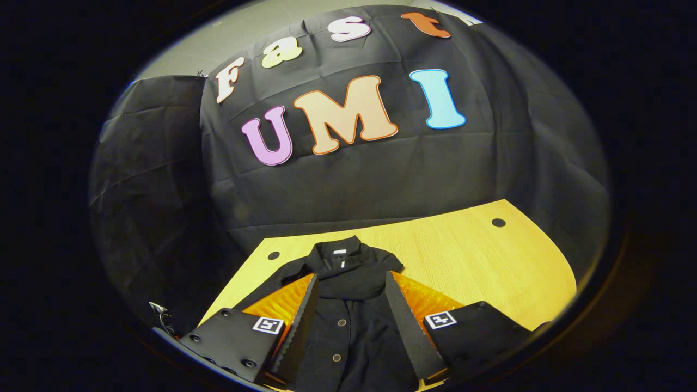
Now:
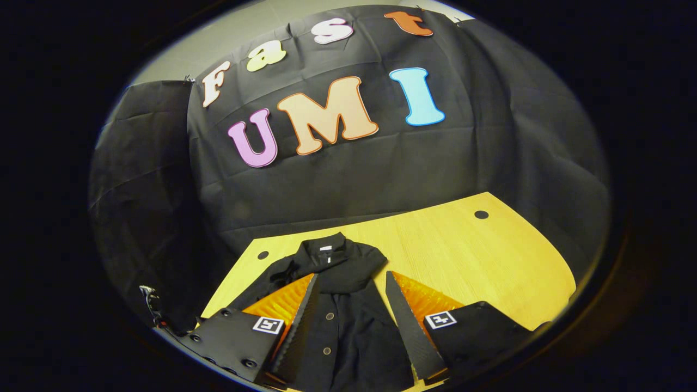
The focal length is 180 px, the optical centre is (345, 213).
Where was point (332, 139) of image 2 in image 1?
[350, 139]
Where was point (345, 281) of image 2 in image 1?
[359, 287]
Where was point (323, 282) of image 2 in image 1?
[336, 288]
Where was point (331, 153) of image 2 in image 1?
[348, 154]
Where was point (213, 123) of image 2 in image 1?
[226, 119]
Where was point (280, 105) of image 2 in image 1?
[296, 103]
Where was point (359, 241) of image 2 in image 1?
[375, 246]
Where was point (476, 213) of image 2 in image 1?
[493, 221]
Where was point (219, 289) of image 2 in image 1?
[226, 289]
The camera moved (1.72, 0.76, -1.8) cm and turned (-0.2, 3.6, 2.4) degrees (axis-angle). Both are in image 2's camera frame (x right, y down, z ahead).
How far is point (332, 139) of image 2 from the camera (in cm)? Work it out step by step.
In image 1: (350, 139)
Lens distortion: too large to triangulate
Depth ≈ 64.7 cm
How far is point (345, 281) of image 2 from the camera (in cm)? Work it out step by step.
In image 1: (359, 287)
Lens distortion: too large to triangulate
Depth ≈ 37.0 cm
